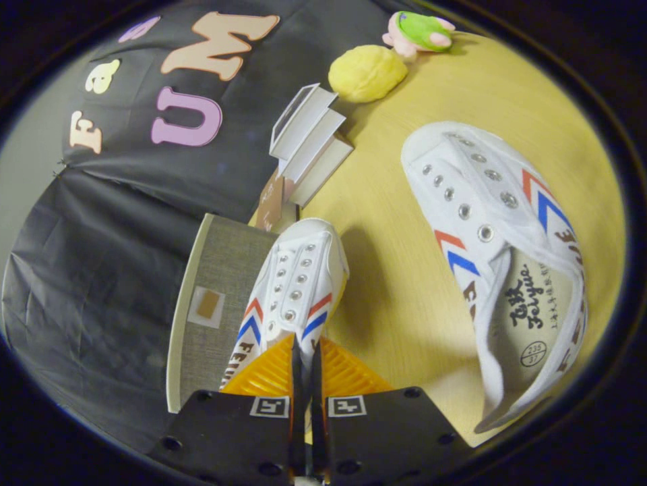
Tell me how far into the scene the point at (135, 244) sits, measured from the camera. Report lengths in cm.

74.1

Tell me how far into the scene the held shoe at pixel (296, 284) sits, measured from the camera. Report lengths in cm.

15.1

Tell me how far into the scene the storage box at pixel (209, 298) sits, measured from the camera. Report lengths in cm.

18.5

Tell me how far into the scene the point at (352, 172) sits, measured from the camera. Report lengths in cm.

33.1

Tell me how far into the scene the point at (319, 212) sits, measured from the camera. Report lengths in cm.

37.6

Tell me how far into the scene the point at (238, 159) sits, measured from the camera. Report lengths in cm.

87.8

